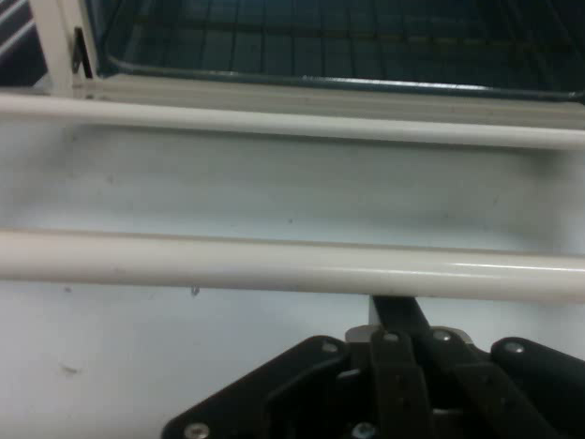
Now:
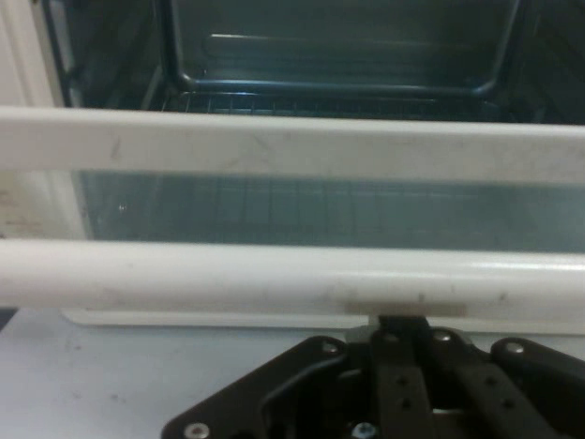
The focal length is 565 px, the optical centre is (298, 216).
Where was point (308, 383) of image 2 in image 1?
on the gripper
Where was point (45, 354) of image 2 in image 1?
[36, 142]
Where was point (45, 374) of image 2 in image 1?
[36, 158]
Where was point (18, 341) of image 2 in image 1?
[8, 131]
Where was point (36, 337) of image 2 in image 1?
[26, 128]
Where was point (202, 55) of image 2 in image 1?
out of view
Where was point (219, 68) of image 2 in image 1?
out of view
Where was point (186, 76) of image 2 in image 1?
out of view
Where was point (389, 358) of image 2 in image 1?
on the gripper
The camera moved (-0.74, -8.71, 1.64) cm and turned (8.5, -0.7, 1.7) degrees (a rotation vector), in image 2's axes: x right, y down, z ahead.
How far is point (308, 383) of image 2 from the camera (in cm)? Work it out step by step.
In image 1: it moves with the camera, so can't triangulate
Depth ≈ 12.2 cm
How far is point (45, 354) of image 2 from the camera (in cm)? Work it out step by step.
In image 1: (36, 142)
Lens distortion: small
With the camera's turn undone = (36, 142) rotated by (-8.5, 0.7, -1.7) degrees = (45, 234)
Parallax in y = 234 - 354 = -120 px
Pixels from centre = 234 - 216 = 18 px
Depth = (focal length · move down - pixels from centre · move ahead) / parallax = (565 · (-8.71) - 18 · 1.64) / (-120) = (-4921.15 - 29.52) / (-120) = -4950.67 / (-120) = 41.3 cm
